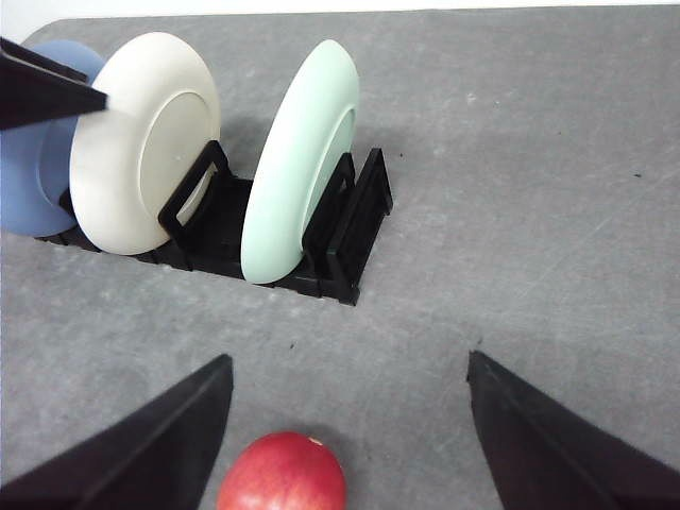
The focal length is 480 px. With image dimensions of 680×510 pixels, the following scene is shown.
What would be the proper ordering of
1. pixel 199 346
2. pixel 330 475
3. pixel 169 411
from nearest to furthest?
pixel 169 411 → pixel 330 475 → pixel 199 346

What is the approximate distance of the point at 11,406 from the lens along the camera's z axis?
0.43m

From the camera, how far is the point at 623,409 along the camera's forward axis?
0.33m

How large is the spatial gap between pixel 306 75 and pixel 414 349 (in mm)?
224

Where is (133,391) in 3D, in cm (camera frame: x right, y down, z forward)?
(-18.7, 12.0, 41.9)

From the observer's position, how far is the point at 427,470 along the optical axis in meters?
0.34

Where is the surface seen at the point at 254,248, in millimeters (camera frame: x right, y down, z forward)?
(-64, -4, 325)

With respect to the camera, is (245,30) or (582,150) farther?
(245,30)

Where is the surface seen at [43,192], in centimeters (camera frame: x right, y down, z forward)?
(-28.6, -5.7, 45.2)

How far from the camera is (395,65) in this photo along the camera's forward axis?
62.2 centimetres

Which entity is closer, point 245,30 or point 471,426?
point 471,426

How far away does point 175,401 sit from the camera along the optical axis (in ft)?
0.32

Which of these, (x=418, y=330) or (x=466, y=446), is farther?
(x=418, y=330)

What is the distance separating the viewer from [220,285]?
47.1 centimetres

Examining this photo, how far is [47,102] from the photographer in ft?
0.99

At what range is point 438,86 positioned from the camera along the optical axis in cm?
57.9

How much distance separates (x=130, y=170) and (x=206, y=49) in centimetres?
44.7

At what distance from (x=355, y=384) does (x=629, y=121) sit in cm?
37.6

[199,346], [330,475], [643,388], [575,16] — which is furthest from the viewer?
[575,16]

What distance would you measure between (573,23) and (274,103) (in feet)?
1.26

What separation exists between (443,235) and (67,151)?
0.37 m

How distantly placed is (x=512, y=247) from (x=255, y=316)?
240 millimetres

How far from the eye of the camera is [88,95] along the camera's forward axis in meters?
0.32
